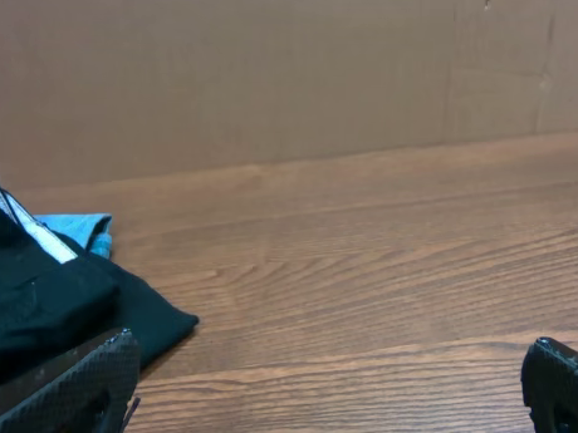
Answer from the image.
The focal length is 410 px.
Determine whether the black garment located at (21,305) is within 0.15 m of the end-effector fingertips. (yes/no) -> No
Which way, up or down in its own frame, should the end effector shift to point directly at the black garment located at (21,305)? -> Down
